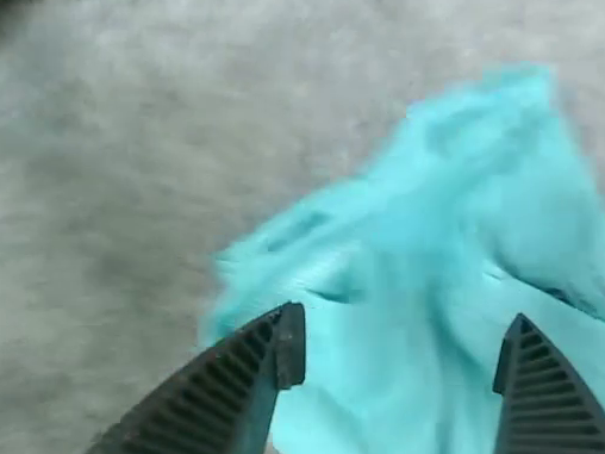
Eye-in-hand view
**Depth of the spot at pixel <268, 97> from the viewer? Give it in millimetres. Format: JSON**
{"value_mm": 189}

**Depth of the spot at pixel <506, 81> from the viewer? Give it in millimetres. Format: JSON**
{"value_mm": 188}

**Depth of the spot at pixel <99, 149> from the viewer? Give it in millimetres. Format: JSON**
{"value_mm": 191}

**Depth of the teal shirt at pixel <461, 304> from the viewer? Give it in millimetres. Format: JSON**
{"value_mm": 199}

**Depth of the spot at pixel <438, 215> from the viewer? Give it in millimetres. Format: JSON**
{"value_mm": 195}

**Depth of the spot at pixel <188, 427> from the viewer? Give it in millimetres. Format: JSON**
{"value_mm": 90}

